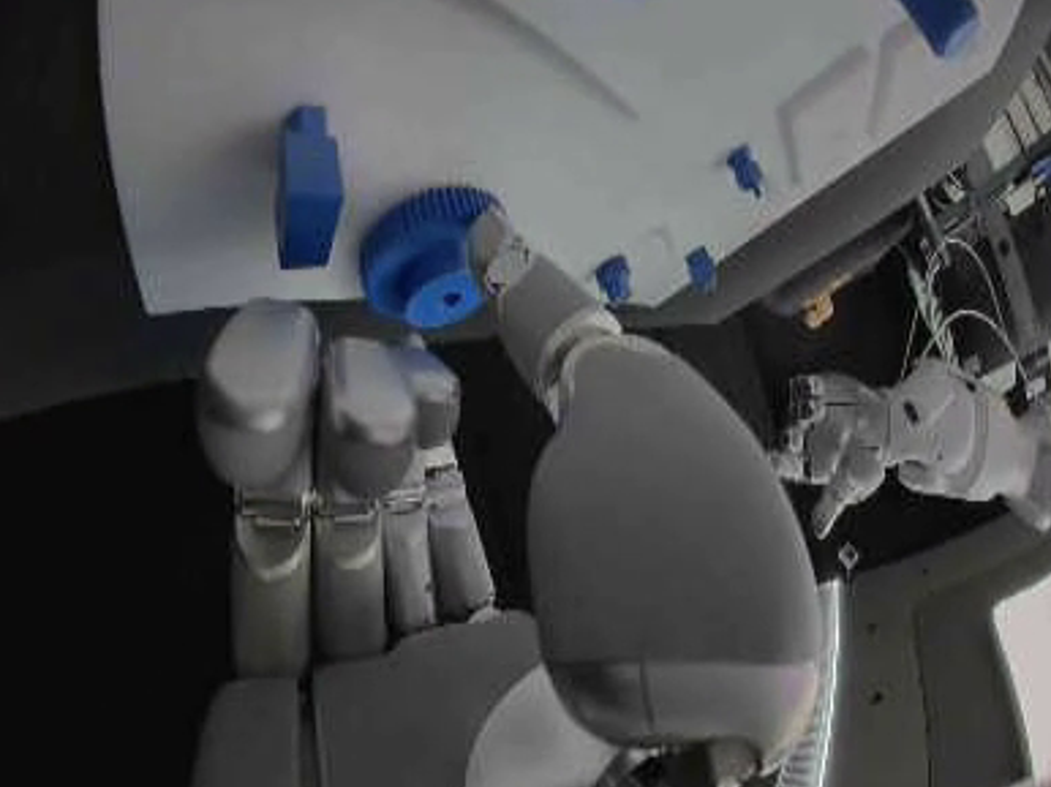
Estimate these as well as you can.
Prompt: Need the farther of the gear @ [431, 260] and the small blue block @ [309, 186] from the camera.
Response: The farther one is the gear.

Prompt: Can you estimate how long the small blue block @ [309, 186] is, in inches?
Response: Roughly 1.2 in at its longest.

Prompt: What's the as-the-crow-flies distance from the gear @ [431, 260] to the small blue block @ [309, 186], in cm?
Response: About 6.1 cm, straight-line.

